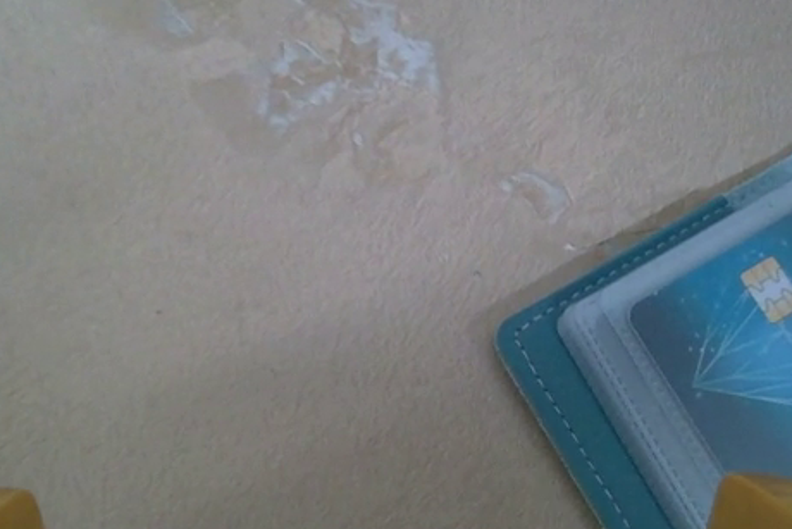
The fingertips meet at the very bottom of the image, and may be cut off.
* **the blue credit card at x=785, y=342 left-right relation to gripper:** right
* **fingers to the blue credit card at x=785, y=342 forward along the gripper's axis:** 3.8 cm
